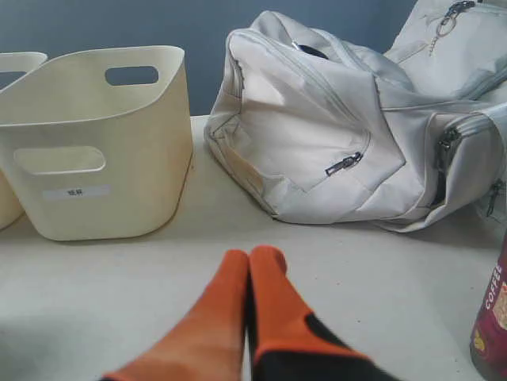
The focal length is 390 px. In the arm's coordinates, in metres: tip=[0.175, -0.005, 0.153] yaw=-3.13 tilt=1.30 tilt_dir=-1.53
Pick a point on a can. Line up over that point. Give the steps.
Can: at (491, 318)
Where the gripper would land: below the image
Error right in the image: about 0.138 m
Error up in the image: about 0.065 m
Image right, in the arm's axes = (cos(yaw), sin(yaw)) = (cos(-3.13), sin(-3.13)) = (-1.000, -0.012)
Image up, in the arm's axes = (-sin(yaw), cos(yaw)) = (0.012, -1.000)
Move = error right * image right + error up * image up = 0.138 * (-1.000, -0.012) + 0.065 * (0.012, -1.000) = (-0.137, -0.067) m
Goal = tip + move = (0.175, -0.005) + (-0.137, -0.067) = (0.038, -0.072) m
Length of the move = sqrt((-0.137)^2 + (-0.067)^2) = 0.153 m
Lined up already (within 0.02 m)? 0.153 >= 0.02, so no
